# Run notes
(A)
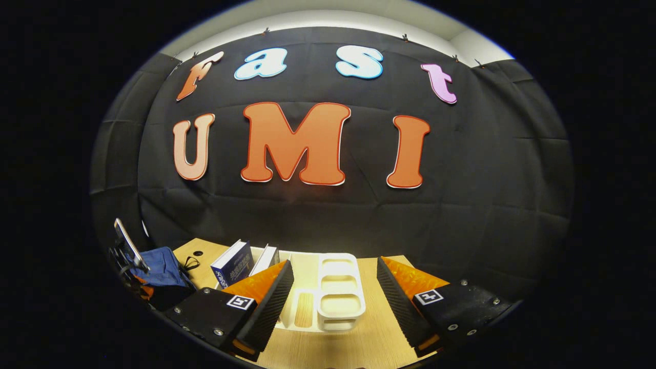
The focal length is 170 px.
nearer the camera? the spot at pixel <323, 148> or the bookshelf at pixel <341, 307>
the bookshelf at pixel <341, 307>
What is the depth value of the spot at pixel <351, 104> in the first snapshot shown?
0.465 metres
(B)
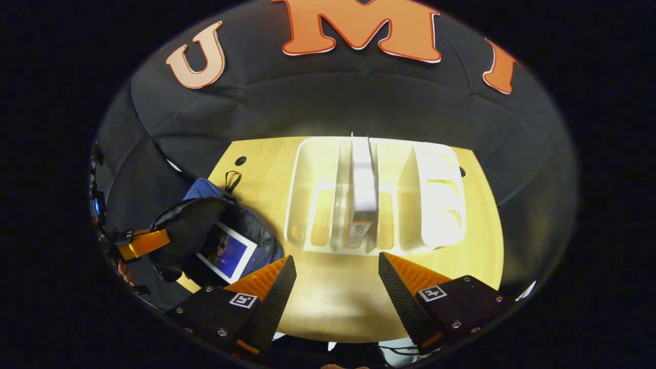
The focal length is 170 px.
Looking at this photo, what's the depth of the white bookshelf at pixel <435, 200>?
0.259 metres
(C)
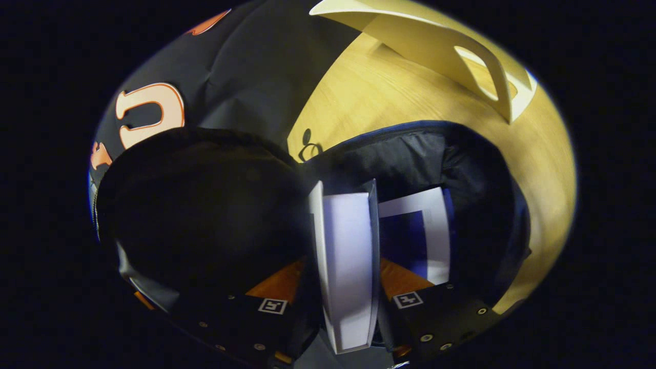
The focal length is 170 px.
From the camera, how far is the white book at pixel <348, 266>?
0.090 metres
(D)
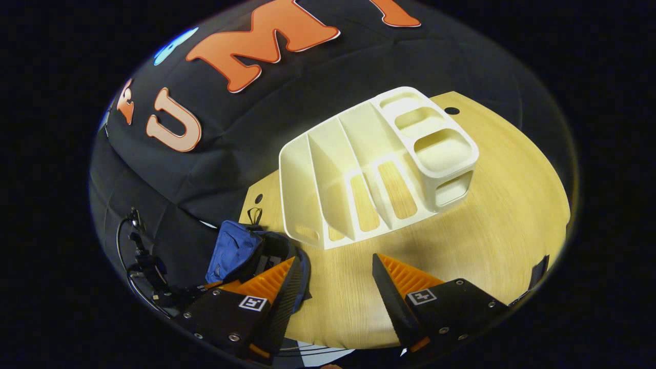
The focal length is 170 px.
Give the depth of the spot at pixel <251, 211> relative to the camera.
0.674 metres
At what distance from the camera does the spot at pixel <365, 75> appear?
0.347 metres
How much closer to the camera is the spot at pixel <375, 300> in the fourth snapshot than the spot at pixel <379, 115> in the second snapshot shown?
0.201 metres
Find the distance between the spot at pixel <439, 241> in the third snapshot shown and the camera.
0.120 metres
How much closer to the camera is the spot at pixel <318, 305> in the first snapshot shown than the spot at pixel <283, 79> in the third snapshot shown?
0.097 metres
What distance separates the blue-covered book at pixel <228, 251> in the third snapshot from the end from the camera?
0.348 metres
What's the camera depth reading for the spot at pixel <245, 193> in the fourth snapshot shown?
0.834 metres
